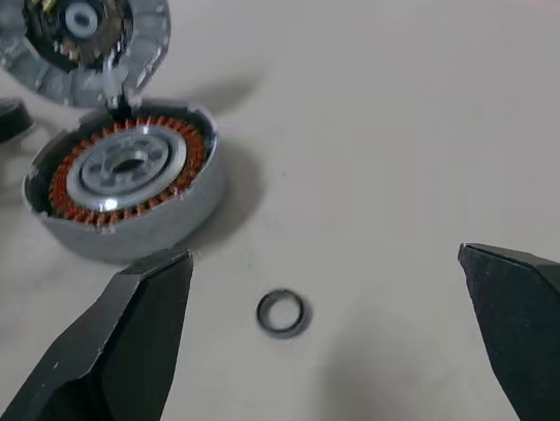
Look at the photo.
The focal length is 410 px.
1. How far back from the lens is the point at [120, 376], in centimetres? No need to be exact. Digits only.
6
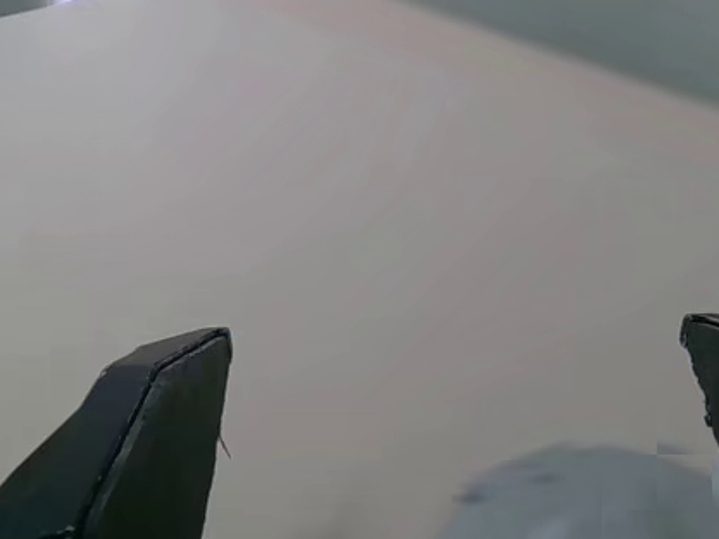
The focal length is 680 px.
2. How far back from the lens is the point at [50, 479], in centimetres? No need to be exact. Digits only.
6
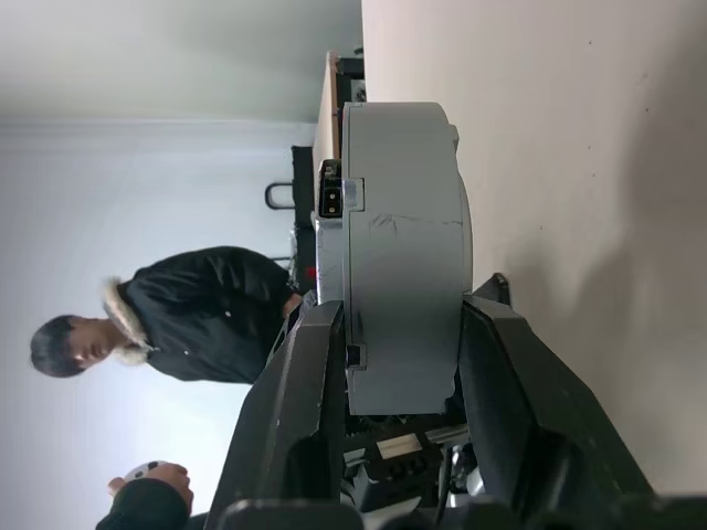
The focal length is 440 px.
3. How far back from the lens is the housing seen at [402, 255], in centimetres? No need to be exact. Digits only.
9
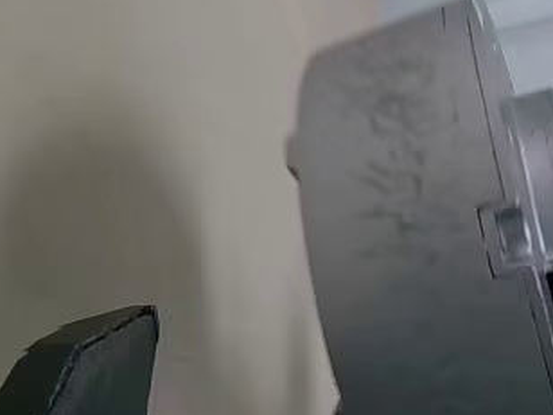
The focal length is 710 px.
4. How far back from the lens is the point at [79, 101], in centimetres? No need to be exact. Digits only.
18
